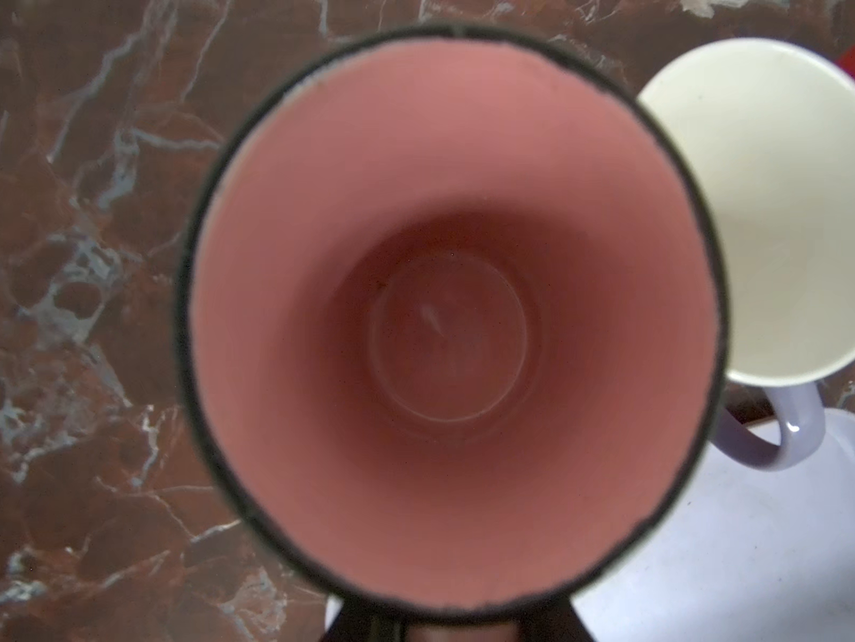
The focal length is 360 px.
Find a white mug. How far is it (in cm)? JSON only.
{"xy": [783, 137], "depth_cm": 11.1}
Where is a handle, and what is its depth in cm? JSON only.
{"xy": [798, 406], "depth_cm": 10.6}
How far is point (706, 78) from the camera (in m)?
0.101
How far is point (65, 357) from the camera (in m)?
0.161
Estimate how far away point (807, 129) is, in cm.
10.7
